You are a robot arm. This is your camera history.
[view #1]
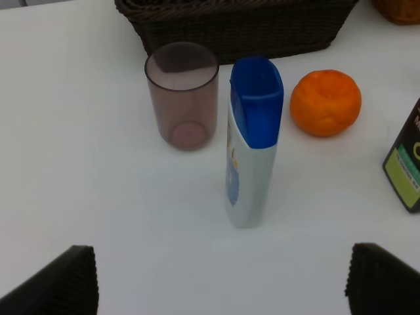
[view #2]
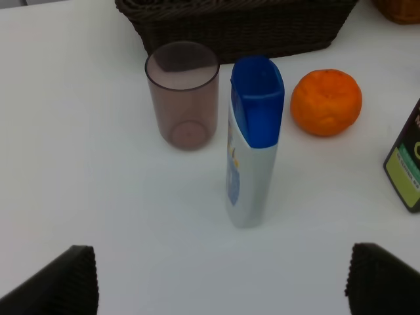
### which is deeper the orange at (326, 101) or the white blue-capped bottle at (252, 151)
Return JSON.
{"estimate": "orange"}

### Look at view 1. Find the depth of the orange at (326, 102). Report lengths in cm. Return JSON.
{"estimate_cm": 41.0}

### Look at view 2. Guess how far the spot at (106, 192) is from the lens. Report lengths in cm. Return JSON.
{"estimate_cm": 40.8}

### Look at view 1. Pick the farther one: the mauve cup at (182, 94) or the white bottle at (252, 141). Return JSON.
{"estimate": "mauve cup"}

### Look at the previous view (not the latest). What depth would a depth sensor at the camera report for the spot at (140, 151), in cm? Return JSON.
{"estimate_cm": 43.8}

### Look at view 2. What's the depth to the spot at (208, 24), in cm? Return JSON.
{"estimate_cm": 45.4}

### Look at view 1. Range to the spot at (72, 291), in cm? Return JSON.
{"estimate_cm": 9.9}

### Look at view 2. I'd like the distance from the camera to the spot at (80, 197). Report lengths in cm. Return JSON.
{"estimate_cm": 40.3}

